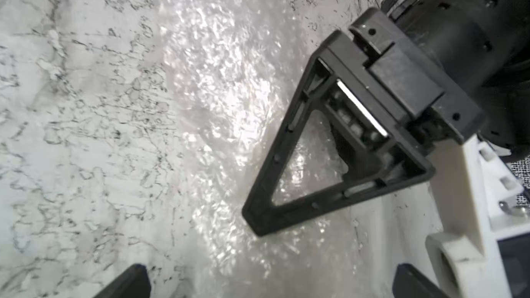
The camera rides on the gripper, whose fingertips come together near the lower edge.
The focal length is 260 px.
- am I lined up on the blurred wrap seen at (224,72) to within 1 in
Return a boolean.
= False
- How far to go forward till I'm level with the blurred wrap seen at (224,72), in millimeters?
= 130
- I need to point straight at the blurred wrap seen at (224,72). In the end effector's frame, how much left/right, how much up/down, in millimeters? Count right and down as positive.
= (-39, -43)
